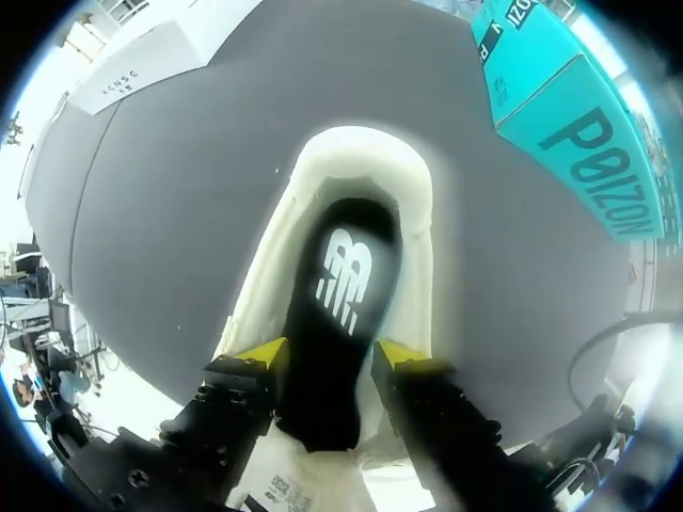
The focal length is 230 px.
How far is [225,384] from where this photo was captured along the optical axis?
0.236ft

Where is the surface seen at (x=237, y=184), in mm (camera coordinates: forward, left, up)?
(175, 84, 64)

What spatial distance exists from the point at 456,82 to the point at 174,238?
1.133 ft

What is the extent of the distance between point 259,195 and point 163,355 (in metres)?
0.202

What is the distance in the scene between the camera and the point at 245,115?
17.5 centimetres

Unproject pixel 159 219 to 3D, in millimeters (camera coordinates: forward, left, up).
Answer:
(177, 179, 40)

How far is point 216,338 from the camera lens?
0.576 feet

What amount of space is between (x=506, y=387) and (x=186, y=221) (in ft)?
1.254

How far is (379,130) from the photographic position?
0.566ft

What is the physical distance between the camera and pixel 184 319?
0.579ft

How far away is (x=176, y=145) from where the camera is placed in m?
0.177

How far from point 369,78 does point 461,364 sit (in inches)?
11.58

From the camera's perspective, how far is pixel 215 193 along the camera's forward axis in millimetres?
175

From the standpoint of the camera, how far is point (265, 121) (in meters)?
0.174

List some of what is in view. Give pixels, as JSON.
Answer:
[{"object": "black insole", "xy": [339, 280]}, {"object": "white shoe", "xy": [358, 155]}]
